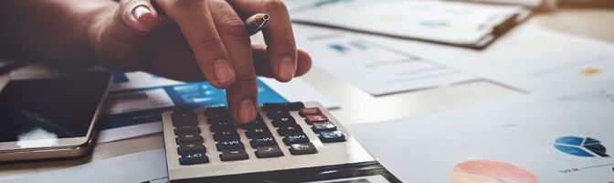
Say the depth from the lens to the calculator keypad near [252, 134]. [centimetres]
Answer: Estimated at 60.8 centimetres.
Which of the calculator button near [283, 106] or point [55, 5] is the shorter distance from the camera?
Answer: The closer one is the calculator button near [283, 106].
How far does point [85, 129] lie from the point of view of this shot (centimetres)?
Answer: Close to 62.3 centimetres.
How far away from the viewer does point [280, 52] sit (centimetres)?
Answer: Roughly 68.4 centimetres.
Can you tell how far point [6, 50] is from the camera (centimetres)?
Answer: Roughly 86.3 centimetres.
